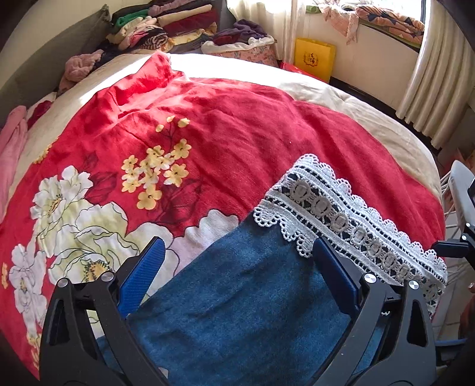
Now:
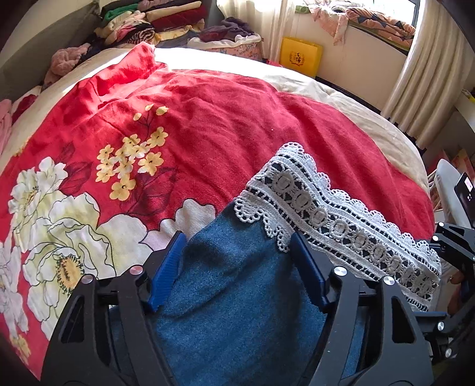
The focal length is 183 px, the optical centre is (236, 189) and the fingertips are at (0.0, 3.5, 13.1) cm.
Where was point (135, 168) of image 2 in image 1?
[161, 179]
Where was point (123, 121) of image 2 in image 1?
[146, 132]
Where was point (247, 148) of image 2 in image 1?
[267, 160]
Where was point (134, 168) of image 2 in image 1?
[160, 180]
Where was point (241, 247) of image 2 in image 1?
[258, 250]
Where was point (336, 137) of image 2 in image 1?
[350, 147]
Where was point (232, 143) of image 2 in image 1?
[253, 157]
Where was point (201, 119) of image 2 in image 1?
[223, 132]
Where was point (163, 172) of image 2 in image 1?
[188, 184]
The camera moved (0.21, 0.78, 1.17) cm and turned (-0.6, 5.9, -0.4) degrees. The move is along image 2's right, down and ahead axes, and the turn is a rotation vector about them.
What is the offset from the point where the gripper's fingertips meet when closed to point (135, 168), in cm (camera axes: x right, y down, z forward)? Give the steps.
Match in image 1: (161, 179)
Lens distortion: too large to triangulate
Depth ≈ 15.7 cm
Right of the camera ≈ -9.8 cm
Down from the camera ≈ -2.0 cm
From the fingertips = (right, down, depth) − fingertips = (-9.8, -2.0, 15.7) − (0.0, 3.5, 13.1) = (-9.8, -5.5, 2.6) cm
Between the fingers? no
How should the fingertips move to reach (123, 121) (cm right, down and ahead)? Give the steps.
Match in image 1: (146, 132)
Lens distortion: too large to triangulate
Depth ≈ 19.3 cm
Right of the camera ≈ -14.7 cm
Down from the camera ≈ -8.8 cm
From the fingertips = (right, down, depth) − fingertips = (-14.7, -8.8, 19.3) − (0.0, 3.5, 13.1) = (-14.7, -12.3, 6.2) cm
Between the fingers? no
